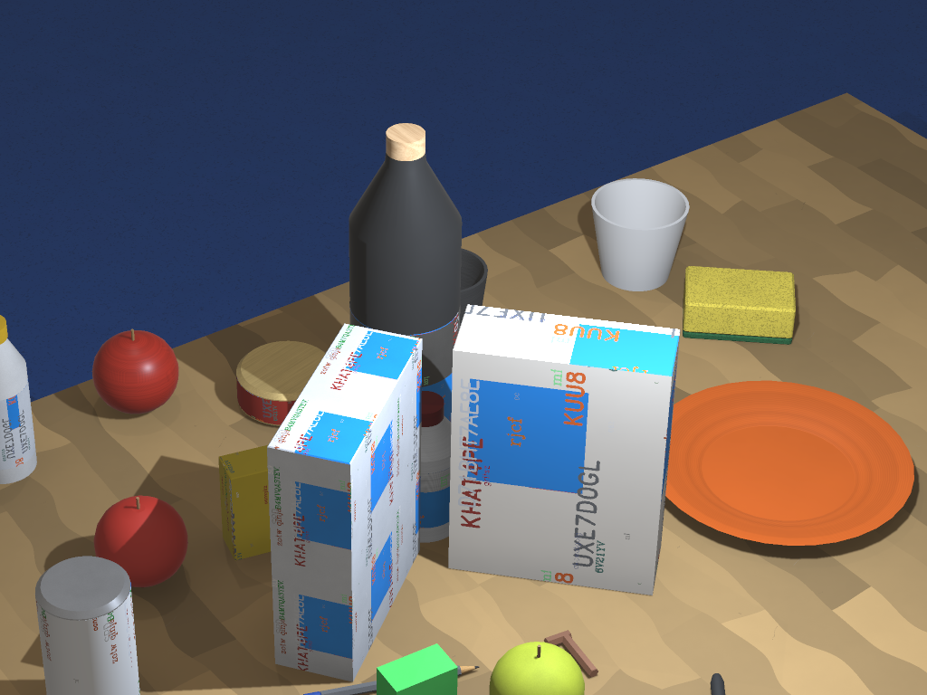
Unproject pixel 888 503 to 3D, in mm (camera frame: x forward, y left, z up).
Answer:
(1869, -343, -126)

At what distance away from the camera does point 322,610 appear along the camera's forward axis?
167.8 centimetres

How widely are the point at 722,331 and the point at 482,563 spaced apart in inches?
15.29

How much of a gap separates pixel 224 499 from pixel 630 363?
1.146ft

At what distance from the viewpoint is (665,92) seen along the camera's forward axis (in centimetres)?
372.2

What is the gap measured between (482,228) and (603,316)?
1.29 metres

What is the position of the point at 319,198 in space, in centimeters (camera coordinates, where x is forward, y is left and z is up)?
(343.9, 21.5, 22.1)

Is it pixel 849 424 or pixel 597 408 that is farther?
pixel 849 424

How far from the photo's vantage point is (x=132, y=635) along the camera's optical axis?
5.357ft

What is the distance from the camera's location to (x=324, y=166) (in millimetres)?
3516

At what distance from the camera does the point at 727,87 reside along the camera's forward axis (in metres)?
3.74

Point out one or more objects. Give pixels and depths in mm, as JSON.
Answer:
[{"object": "can", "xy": [274, 378], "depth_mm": 1959}, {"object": "sponge", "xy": [739, 305], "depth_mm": 2057}]

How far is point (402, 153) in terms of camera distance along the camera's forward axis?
1745 millimetres

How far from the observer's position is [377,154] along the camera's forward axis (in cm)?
354.7

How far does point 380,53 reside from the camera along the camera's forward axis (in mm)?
3811

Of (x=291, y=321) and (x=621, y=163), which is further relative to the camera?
(x=621, y=163)

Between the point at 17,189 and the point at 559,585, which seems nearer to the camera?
the point at 559,585

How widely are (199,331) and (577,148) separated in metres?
0.74
